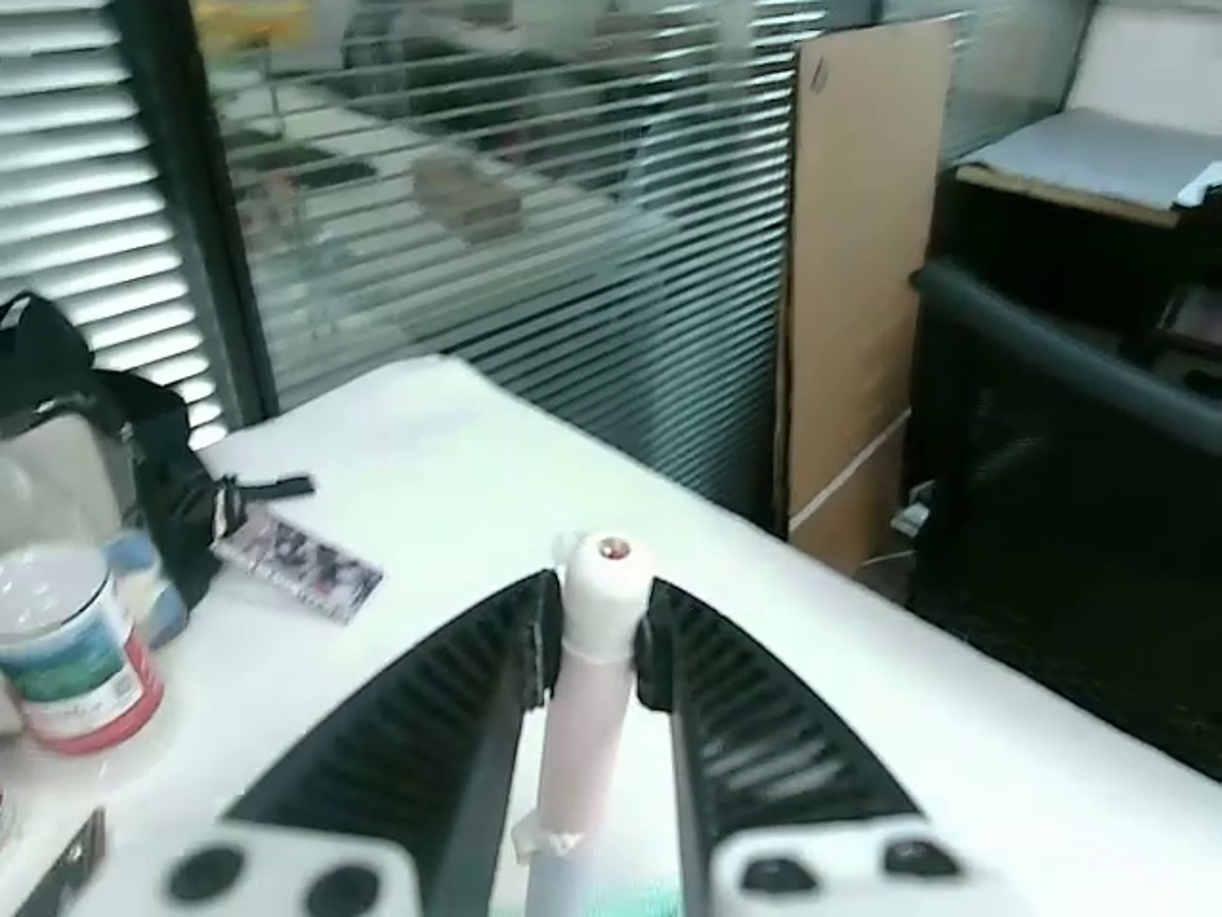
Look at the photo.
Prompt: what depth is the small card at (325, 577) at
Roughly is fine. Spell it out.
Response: fifty-seven centimetres

